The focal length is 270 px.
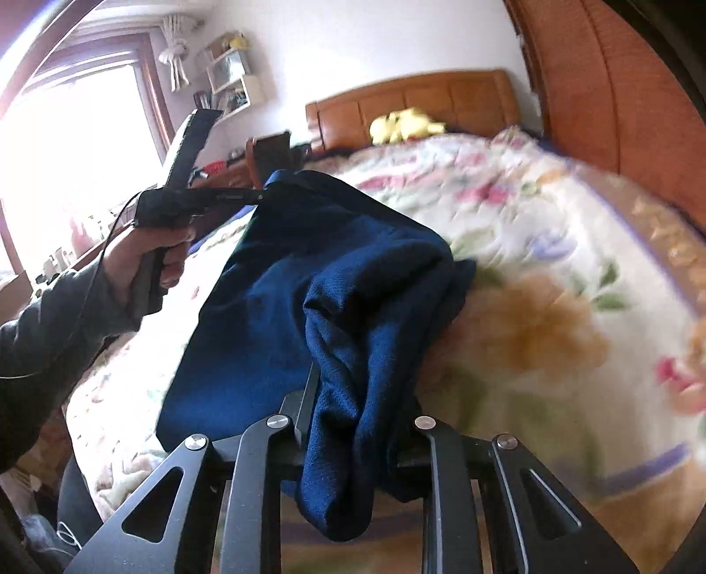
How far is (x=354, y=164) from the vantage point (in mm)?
1380

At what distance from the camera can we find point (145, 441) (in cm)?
25.3

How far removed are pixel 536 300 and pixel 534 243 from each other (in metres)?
0.129

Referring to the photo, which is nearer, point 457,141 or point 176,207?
point 176,207

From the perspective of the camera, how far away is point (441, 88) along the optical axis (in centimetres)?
122.6

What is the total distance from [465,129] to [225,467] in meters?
1.797

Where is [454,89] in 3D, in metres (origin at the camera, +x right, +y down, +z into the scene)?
(0.622, -1.267, 1.201)

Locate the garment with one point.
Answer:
(318, 273)

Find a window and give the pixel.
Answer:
(66, 154)

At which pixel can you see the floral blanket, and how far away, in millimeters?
(551,264), 303 millimeters

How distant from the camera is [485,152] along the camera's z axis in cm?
101.4

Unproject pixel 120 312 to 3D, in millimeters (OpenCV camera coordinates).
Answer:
(-256, 15, 221)

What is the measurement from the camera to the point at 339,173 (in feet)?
4.377

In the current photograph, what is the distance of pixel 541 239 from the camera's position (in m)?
0.346

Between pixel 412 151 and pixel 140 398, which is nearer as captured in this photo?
pixel 140 398

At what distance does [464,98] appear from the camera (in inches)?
47.53

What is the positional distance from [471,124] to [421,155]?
1.719 feet

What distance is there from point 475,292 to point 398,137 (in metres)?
1.452

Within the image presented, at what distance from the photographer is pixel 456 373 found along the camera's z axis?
245 mm

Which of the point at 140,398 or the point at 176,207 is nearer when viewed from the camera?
the point at 176,207
